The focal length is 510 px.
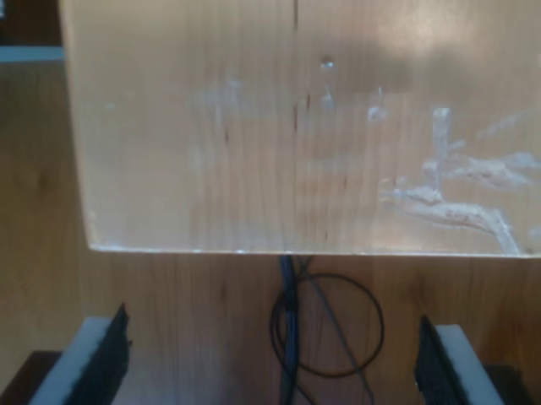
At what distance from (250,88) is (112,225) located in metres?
0.08

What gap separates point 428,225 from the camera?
0.21 meters

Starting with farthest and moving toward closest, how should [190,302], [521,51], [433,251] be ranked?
1. [190,302]
2. [433,251]
3. [521,51]

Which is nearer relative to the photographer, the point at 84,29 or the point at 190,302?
the point at 84,29

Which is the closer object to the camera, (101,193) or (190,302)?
(101,193)

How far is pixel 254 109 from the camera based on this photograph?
19.8cm

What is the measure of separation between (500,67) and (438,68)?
0.02m

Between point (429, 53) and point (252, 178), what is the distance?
0.08 m

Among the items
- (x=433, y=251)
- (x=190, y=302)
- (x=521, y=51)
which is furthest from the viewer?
(x=190, y=302)

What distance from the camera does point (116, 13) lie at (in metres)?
0.19

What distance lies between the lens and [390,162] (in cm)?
20.3

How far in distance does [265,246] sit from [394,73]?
85 mm

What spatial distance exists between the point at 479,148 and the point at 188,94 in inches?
4.51

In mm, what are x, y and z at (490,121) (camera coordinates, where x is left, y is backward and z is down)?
(-82, -198, -30)

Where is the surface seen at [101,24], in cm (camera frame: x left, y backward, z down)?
(6.4, -19.0, -6.5)

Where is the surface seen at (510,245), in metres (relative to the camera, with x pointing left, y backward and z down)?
(-0.096, -0.213, 0.019)

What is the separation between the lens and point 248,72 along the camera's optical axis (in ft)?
0.64

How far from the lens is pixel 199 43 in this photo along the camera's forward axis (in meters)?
0.19

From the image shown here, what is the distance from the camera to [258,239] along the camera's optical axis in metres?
0.21

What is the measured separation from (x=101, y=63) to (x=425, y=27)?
0.12m

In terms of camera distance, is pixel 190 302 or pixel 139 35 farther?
pixel 190 302

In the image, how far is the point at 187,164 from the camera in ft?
0.67

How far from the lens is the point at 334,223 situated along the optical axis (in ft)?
0.69
